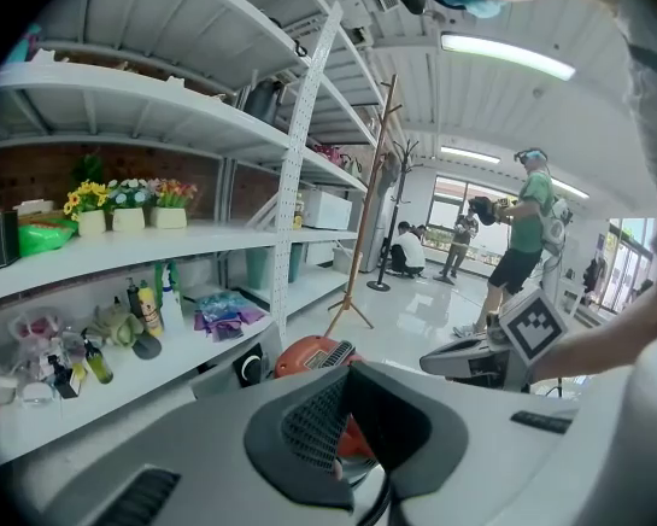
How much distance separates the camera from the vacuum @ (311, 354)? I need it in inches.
The camera is 14.3 inches from the vacuum @ (311, 354).
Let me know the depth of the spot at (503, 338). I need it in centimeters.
I'd say 15.4 centimeters.
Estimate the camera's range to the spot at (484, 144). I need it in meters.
That's 2.324 meters.
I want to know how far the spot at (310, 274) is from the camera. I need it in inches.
It's about 65.1 inches away.
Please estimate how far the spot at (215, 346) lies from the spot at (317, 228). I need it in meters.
0.954 meters
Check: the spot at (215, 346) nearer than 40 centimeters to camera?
No
